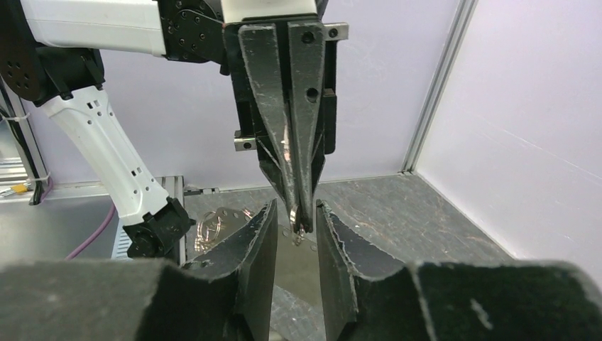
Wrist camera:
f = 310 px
depth from camera for the surface at (533, 319)
[cm] Return JSON.
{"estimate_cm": 3.0}
The surface at (187, 120) is how far from the surface at (524, 211)? [cm] Return JSON.
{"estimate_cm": 81.9}
Camera-to-surface at (447, 97) range? [cm] Return JSON.
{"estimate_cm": 88.7}
How far is the surface at (573, 98) from me, looking through this camera? [cm] Return JSON.
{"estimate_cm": 60.3}
Is the surface at (199, 123) less than 200 cm out from the lens? Return JSON.
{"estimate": true}
Is the distance from the camera to the surface at (524, 211) greater than the distance to the surface at (398, 154)? Return JSON.
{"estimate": false}
Please report the distance between the lens and the surface at (187, 120). [cm] Return JSON.
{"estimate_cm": 73.3}
